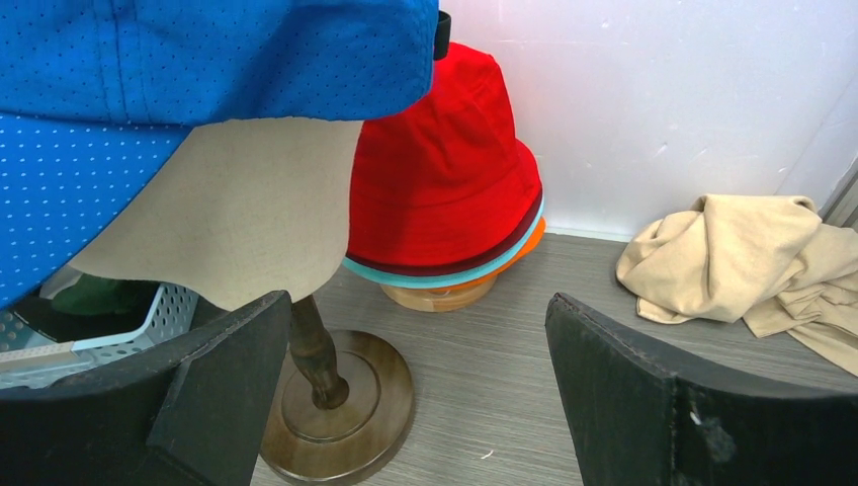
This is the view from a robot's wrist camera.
Which has less clearance from the photo's top edge, the orange bucket hat at (521,248) or the red bucket hat at (440,172)?
(A) the red bucket hat (B) the orange bucket hat
A

Pushing the red bucket hat at (440,172) in a straight line until it touches the cream head form at (233,213): which way does the red bucket hat at (440,172) travel in the camera's view, right or left?
(A) right (B) left
B

If a portrait-mode effect kept the foreground crisp and blurred the background, which of the red bucket hat at (440,172) or the cream head form at (233,213) would end up sharper?
(A) the cream head form (B) the red bucket hat
A

A point further along the ray from the cream head form at (233,213) past the orange bucket hat at (521,248) lies on which side of the orange bucket hat at (521,248), left or right?
(A) left (B) right
B

If the image is read out row by row starting from the top, is the teal bucket hat at (435,278) reached before the red bucket hat at (440,172)?
(A) yes (B) no
B

